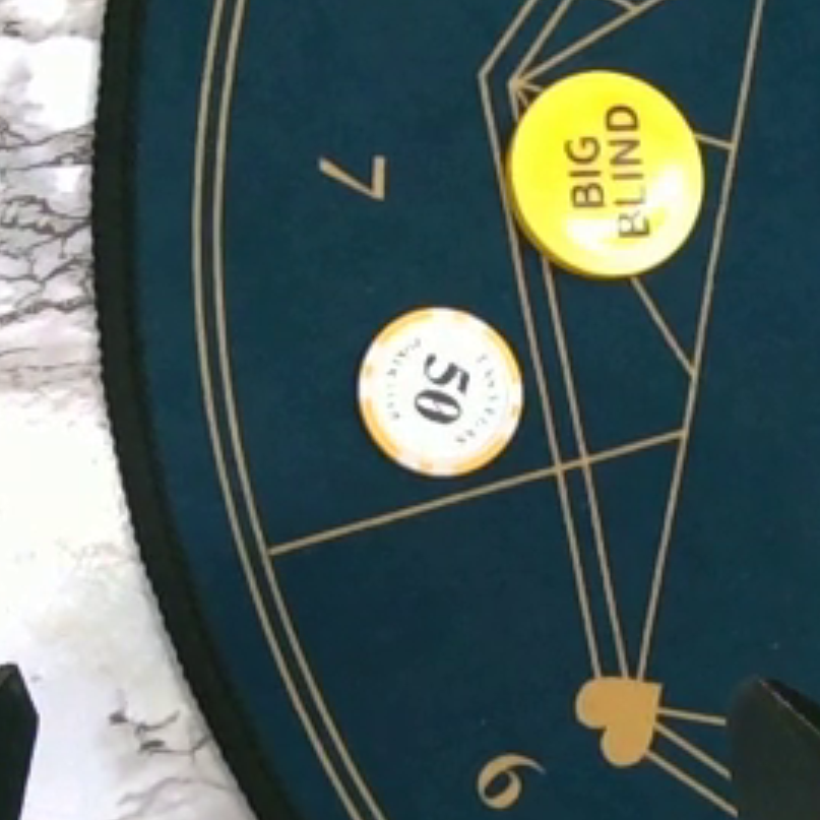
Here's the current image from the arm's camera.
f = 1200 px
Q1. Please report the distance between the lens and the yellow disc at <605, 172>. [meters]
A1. 0.293 m

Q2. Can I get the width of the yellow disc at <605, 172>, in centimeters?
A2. 5.0 cm

